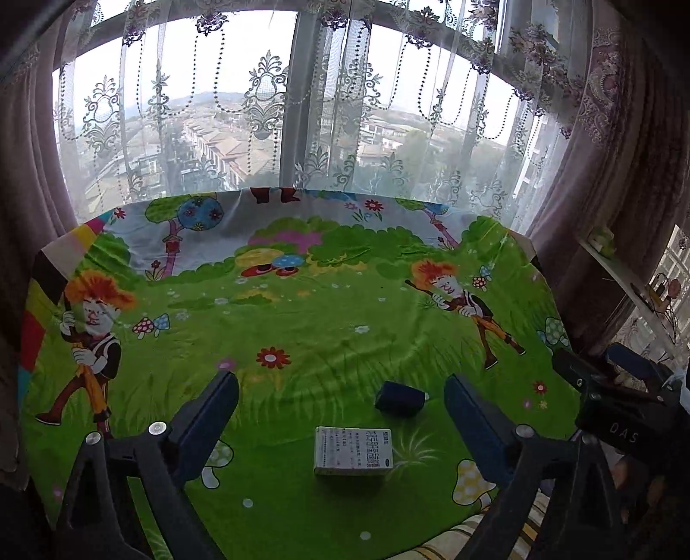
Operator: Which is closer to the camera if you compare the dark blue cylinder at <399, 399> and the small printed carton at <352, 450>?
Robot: the small printed carton
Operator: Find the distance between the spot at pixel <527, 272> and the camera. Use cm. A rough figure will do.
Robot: 42 cm
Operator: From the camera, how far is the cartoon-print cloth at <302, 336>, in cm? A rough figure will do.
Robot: 34 cm
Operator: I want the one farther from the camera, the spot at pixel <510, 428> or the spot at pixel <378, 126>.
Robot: the spot at pixel <378, 126>
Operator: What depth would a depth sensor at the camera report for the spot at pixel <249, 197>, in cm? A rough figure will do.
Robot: 51 cm
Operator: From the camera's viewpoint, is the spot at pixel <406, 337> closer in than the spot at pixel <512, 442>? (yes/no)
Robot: no
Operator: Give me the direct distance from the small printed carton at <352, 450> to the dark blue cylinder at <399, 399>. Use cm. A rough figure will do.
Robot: 8 cm
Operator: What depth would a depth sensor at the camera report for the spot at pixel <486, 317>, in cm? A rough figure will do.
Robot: 43 cm
